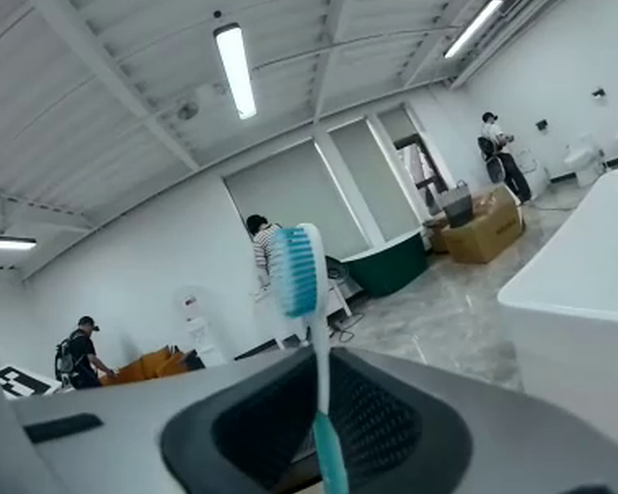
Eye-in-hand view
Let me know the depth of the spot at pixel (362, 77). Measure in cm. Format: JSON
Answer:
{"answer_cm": 312.6}
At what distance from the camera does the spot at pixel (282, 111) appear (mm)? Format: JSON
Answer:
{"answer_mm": 3224}
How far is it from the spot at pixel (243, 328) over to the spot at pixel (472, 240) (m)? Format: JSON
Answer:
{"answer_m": 3.112}
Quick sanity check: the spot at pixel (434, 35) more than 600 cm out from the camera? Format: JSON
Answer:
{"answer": false}
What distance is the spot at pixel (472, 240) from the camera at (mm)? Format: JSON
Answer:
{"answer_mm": 2304}
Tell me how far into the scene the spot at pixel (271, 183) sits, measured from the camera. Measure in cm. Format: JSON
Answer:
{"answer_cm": 364.2}
